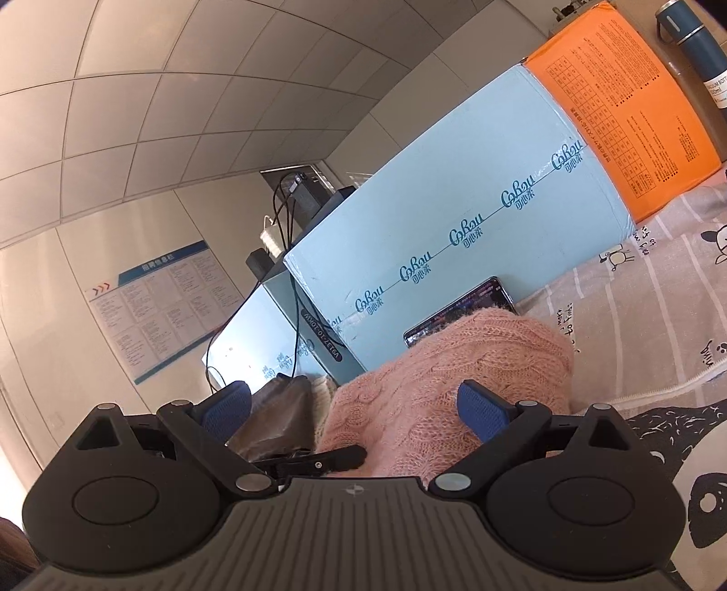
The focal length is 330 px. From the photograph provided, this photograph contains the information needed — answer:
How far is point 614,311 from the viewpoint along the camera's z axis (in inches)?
8.92

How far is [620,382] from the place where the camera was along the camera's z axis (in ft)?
0.559

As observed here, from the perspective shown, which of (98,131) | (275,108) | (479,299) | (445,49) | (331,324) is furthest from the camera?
(445,49)

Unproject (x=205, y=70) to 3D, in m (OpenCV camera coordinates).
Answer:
(-0.974, -1.552, 1.721)

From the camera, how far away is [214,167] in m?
2.920

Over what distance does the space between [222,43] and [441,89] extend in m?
2.731

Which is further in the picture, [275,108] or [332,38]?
[275,108]

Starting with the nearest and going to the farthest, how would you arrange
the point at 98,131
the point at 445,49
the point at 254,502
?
the point at 254,502, the point at 98,131, the point at 445,49

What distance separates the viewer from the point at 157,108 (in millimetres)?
1741

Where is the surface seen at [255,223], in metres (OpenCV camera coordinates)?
(-0.948, -0.783, 3.206)

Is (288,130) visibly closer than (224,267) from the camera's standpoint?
No

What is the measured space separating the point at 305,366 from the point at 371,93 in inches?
152.56

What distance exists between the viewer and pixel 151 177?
2.354 m

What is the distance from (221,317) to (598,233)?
256.7 centimetres

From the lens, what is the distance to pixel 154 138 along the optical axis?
6.460ft

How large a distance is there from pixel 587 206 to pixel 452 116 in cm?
20.9

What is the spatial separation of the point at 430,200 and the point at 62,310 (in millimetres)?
2433

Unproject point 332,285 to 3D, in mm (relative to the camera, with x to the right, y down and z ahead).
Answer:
(-28, -26, 516)

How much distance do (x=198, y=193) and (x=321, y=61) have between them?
1.671m

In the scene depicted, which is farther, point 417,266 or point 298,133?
point 298,133

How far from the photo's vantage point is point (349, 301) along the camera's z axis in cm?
51.3

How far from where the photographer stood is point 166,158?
2.281 m

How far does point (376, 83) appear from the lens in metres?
3.320
